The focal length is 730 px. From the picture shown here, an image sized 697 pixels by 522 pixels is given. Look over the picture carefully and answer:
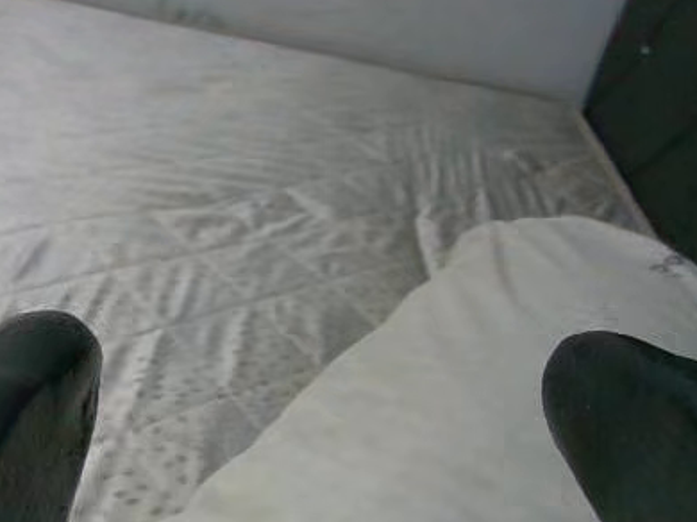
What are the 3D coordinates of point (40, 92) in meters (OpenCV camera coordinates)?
(-0.432, -0.237, 1.007)

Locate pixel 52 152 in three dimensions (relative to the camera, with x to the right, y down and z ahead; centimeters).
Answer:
(-36.2, -13.3, 87.6)

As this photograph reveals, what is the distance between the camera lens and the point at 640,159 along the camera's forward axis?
1132 mm

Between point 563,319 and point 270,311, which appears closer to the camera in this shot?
point 563,319

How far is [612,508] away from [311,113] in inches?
42.88

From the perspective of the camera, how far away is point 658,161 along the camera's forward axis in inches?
42.44

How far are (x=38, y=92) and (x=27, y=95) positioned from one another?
1.8 cm

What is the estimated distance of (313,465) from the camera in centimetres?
39.5

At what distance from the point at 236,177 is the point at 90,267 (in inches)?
10.75

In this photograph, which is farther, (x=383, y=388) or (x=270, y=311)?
(x=270, y=311)

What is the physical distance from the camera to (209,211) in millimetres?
846

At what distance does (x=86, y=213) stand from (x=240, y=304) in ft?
0.71

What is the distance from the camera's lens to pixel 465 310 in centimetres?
51.8

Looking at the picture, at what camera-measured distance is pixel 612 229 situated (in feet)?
2.31

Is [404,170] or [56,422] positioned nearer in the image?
[56,422]

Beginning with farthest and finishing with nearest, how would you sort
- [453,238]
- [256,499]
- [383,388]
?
[453,238] > [383,388] > [256,499]

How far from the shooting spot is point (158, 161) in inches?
36.16

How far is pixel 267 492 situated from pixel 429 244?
554 millimetres

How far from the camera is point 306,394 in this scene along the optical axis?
1.560 feet

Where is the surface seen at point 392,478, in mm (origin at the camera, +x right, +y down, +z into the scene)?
(23, 114, 380)

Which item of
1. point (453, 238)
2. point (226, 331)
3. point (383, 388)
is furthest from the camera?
point (453, 238)

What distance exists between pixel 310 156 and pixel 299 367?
435 millimetres

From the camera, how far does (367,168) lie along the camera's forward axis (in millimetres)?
1025
